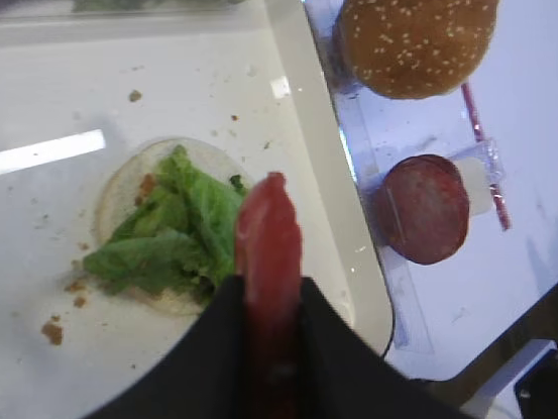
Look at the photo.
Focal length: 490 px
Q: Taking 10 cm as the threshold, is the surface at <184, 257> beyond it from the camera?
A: Yes
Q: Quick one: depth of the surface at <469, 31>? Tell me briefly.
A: It's 27.0 cm away.
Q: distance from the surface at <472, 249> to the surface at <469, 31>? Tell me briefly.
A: Around 20.6 cm.
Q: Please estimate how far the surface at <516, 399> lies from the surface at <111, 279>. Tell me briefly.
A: They're about 42.3 cm apart.
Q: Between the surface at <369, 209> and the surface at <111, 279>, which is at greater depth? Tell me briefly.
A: It would be the surface at <369, 209>.
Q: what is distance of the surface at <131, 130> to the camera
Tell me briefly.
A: 25.0 cm, roughly.
